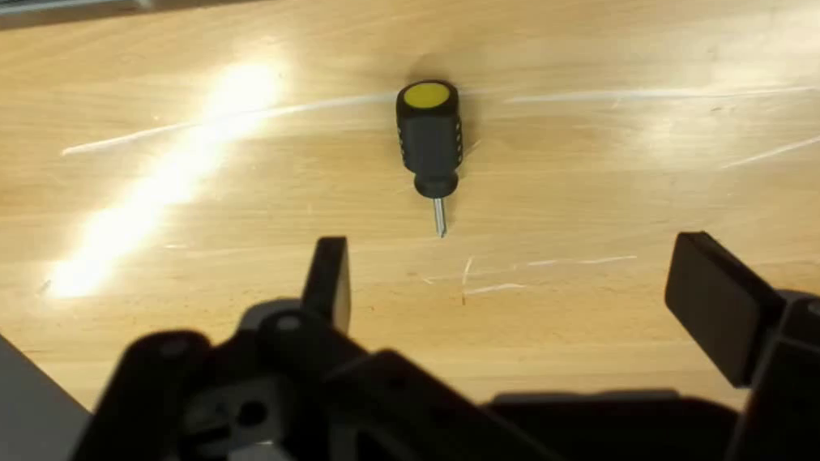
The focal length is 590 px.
(1) The screwdriver at (x=429, y=139) — how wide is it in reality?
Solution: 2.9 cm
(2) Estimate how far from the lens the screwdriver at (x=429, y=139) is.
Solution: 27.7 cm
